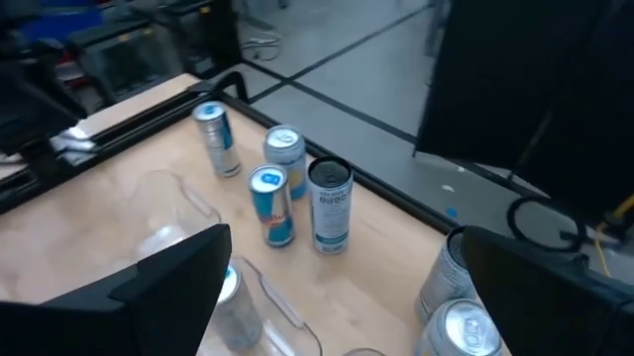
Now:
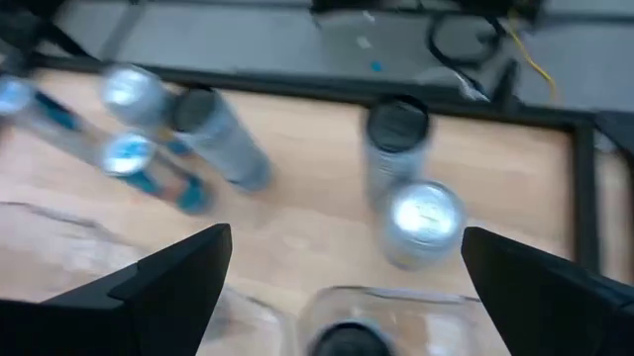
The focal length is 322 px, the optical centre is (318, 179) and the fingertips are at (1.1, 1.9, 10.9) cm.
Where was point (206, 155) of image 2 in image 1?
[316, 207]
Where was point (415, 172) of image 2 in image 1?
[473, 295]
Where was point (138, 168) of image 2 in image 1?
[268, 192]
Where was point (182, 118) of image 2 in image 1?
[315, 174]
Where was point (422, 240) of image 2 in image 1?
[463, 351]
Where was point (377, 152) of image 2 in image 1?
[451, 262]
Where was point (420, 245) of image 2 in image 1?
[460, 352]
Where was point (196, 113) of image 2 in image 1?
[330, 175]
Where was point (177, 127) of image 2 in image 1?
[311, 178]
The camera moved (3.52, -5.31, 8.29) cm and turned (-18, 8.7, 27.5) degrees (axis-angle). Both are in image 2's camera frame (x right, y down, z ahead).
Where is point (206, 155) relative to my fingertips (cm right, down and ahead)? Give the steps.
In image 1: (316, 207)
Lens distortion: small
Without the rotation = (316, 207) rotated by (18, -8.7, -27.5) degrees = (257, 118)
Parallax in x = 257 − 206 = 51 px
Pixels from centre = 257 − 318 = -61 px
Depth = (focal length × move right − pixels from centre × move ahead) / parallax = (322 × 3.52 − (-61) × 8.29) / 51 = (1133.44 − (-505.69)) / 51 = 1639.13 / 51 = 32.1 cm
Right of the camera = (x − centre x) × depth / focal length = (206 − 318) × 32.1 / 322 = -11.2 cm
Down from the camera = (y − centre y) × depth / focal length = (155 − 179) × 32.1 / 322 = -2.4 cm
From the fingertips = (right, down, depth) − fingertips = (-11.2, -2.4, 32.1) − (1.1, 1.9, 10.9) = (-12.3, -4.3, 21.2) cm
Between the fingers? no
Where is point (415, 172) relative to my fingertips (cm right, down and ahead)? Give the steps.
In image 1: (473, 295)
Lens distortion: small
Without the rotation = (473, 295) rotated by (18, -8.7, -27.5) degrees = (424, 124)
Parallax in y = 124 − 172 = -48 px
Pixels from centre = 124 − 179 = -55 px
Depth = (focal length × move down − pixels from centre × move ahead) / parallax = (322 × (-5.31) − (-55) × 8.29) / (-48) = (-1709.82 − (-455.95)) / (-48) = -1253.87 / (-48) = 26.1 cm
Right of the camera = (x − centre x) × depth / focal length = (415 − 318) × 26.1 / 322 = 7.9 cm
Down from the camera = (y − centre y) × depth / focal length = (172 − 179) × 26.1 / 322 = -0.6 cm
From the fingertips = (right, down, depth) − fingertips = (7.9, -0.6, 26.1) − (1.1, 1.9, 10.9) = (6.8, -2.5, 15.2) cm
Between the fingers? no
